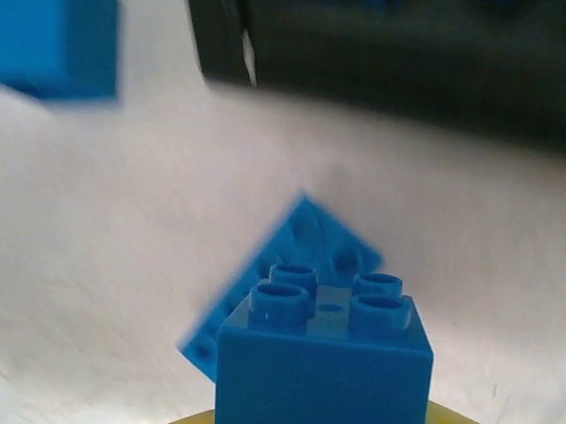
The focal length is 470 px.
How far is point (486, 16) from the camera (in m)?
0.119
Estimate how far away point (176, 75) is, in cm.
16.5
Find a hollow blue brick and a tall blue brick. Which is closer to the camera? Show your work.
Hollow blue brick: at (48, 20), depth ≈ 13.9 cm
Tall blue brick: at (324, 392), depth ≈ 7.0 cm
Compare the depths: 7.0 < 13.9
Answer: tall blue brick
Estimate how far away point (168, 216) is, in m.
0.167
